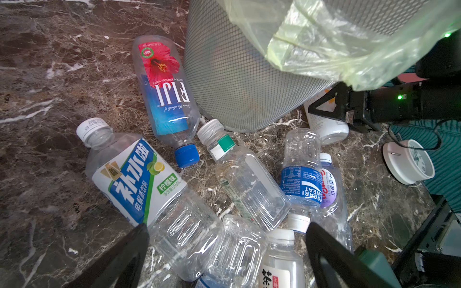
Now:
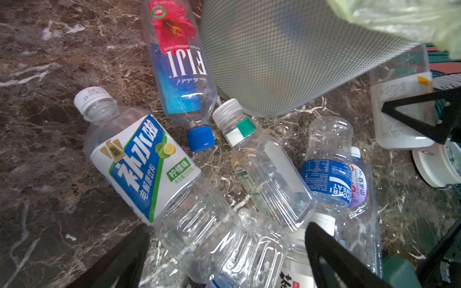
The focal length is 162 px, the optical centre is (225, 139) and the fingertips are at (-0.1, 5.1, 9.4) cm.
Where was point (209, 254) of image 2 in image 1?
[194, 254]
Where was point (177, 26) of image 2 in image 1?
[163, 63]
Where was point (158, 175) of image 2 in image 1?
[149, 189]
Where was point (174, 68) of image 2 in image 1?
[161, 98]
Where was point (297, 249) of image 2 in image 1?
[279, 248]
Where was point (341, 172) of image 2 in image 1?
[312, 176]
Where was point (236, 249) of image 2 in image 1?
[220, 250]
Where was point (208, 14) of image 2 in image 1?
[190, 47]
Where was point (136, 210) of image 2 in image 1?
[132, 221]
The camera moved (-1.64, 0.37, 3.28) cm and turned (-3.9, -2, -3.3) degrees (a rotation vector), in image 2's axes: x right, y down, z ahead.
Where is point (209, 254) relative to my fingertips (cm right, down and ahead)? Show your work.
Same point in image 1: (194, 254)
Lens distortion: small, but non-square pixels can throw off triangulation
Estimated depth ≈ 14.1 cm
Right of the camera ≈ -1.4 cm
Down from the camera ≈ 9.4 cm
From the fingertips = (right, down, depth) - fingertips = (-1.4, 9.4, 14.1) - (-0.1, 5.1, 9.4) = (-1.3, 4.3, 4.7) cm
Between the fingers? no
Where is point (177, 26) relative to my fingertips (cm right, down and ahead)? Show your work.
Same point in image 1: (163, 63)
Lens distortion: small
Without the rotation = (163, 63) rotated by (3.9, 2, 3.3) degrees = (172, 47)
Disparity in y = 47 - 26 = 21 px
Pixels from centre = 47 - 139 = -92 px
Depth = (focal length · move down - pixels from centre · move ahead) / disparity = (162 · 0.37 - (-92) · 3.28) / 21 = (59.94 - (-301.76)) / 21 = 361.7 / 21 = 17.2 cm
Right of the camera ≈ -5.1 cm
Down from the camera ≈ -11.1 cm
From the fingertips = (right, down, depth) - fingertips = (-5.1, -11.1, 17.2) - (-0.1, 5.1, 9.4) = (-5.0, -16.2, 7.8) cm
Between the fingers? no
